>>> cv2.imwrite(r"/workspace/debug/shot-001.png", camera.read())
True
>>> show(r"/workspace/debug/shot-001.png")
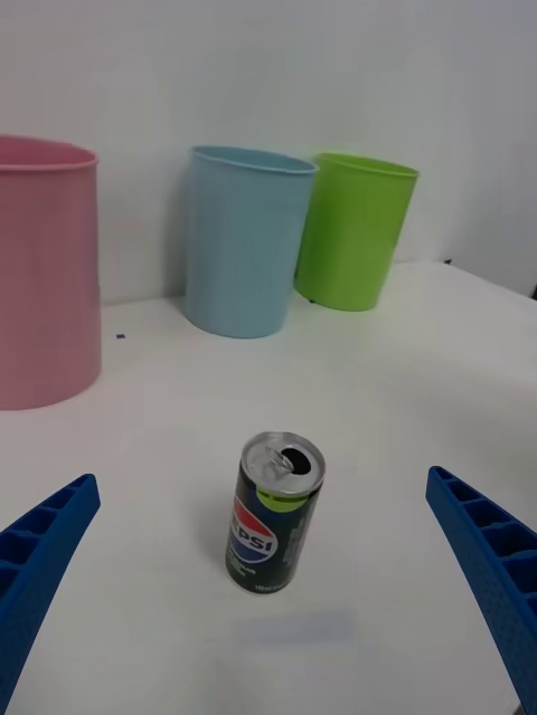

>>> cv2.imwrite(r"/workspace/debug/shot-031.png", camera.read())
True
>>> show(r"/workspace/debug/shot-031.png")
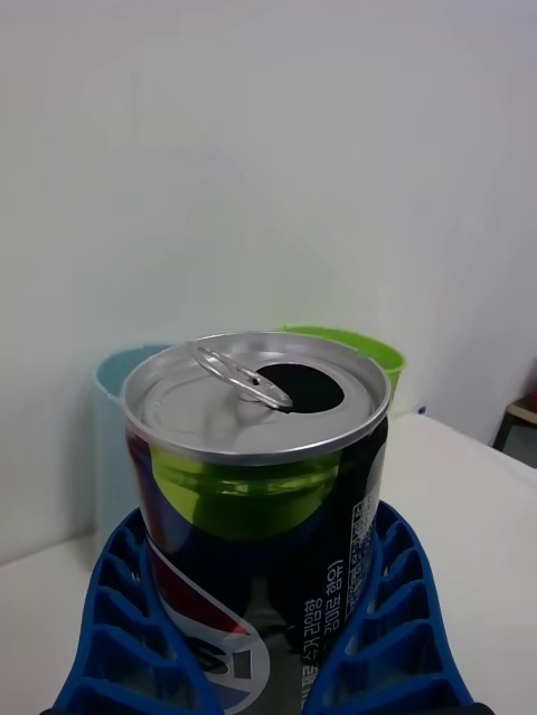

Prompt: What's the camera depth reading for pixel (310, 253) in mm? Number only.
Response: 560

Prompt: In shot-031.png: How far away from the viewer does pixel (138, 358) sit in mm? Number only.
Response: 432

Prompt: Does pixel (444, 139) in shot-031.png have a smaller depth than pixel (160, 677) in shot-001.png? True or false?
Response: False

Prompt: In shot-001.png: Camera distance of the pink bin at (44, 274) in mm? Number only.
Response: 373

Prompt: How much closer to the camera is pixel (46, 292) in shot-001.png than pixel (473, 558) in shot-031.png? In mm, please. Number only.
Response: 169

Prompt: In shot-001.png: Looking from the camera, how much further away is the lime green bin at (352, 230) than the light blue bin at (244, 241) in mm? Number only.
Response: 138

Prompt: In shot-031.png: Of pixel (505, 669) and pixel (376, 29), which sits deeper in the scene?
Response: pixel (376, 29)

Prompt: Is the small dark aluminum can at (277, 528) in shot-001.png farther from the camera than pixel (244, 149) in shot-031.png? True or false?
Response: False

